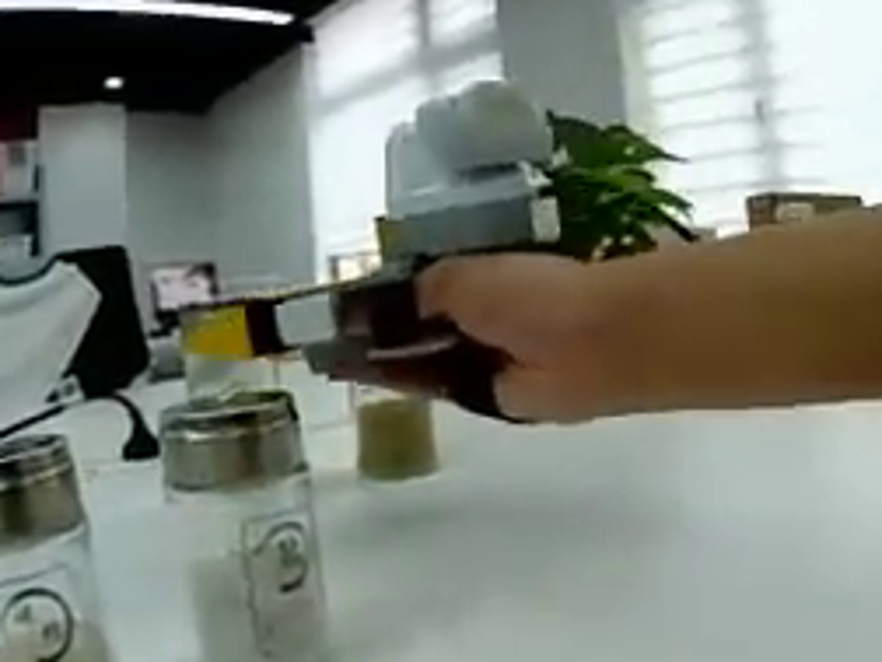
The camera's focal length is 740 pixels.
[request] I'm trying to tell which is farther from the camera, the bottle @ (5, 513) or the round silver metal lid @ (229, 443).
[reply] My answer is the round silver metal lid.
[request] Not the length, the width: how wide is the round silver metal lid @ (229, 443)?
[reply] Approximately 2.5 cm.
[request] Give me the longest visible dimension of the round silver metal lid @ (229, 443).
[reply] 4.0 cm or so.
